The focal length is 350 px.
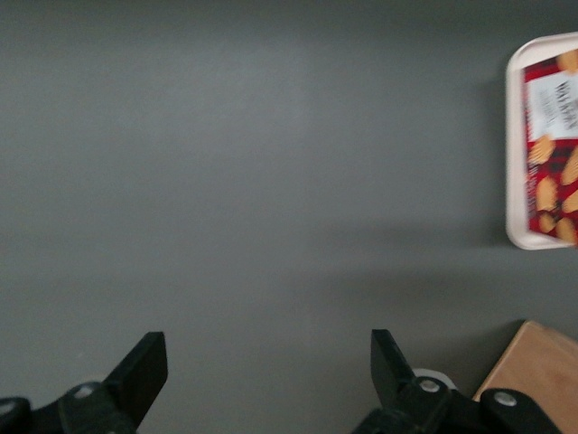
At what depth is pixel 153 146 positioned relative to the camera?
1.652 ft

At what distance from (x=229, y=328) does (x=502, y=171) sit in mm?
457

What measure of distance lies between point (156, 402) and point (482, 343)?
536 mm

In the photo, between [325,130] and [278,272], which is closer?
[325,130]

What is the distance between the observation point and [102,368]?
588 mm

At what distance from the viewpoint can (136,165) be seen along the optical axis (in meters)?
0.511

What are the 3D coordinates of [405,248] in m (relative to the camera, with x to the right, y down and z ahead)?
(0.163, 0.038, 0.503)

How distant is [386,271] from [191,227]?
0.297 metres

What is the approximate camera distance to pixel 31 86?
0.501m

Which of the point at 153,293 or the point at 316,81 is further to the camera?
the point at 153,293

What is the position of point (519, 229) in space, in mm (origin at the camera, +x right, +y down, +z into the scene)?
(316, 10, 482)

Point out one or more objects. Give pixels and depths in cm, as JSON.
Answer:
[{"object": "box", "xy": [553, 154], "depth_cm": 42.8}]

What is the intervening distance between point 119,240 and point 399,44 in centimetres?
48.7

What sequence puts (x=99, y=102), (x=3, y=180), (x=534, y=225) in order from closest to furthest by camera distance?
(x=534, y=225)
(x=99, y=102)
(x=3, y=180)

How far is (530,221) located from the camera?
0.470m

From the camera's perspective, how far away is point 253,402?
0.577m

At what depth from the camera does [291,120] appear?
1.575 feet

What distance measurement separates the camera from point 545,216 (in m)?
0.447
